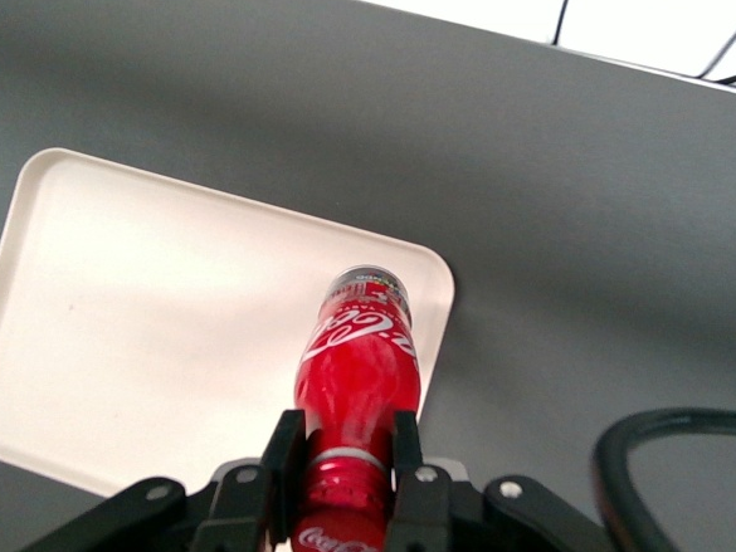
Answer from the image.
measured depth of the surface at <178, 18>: 40.3 cm
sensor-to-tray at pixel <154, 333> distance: 39.9 cm
